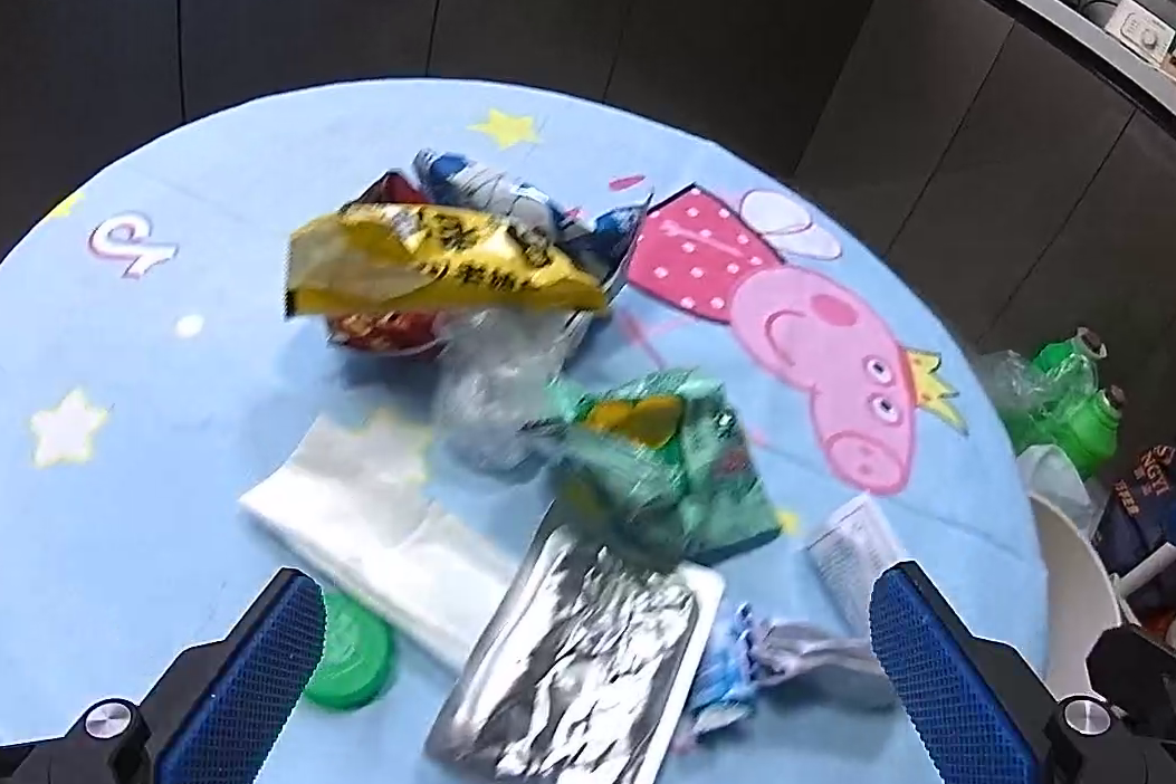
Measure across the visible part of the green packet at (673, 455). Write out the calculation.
Real span ≈ 6.8 cm
Edge pixels: (562, 500), (742, 428)
Span in pixels = √((742 − 562)² + (500 − 428)²) = 194 px
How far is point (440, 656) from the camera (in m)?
0.200
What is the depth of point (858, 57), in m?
1.359
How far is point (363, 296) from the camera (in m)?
0.228
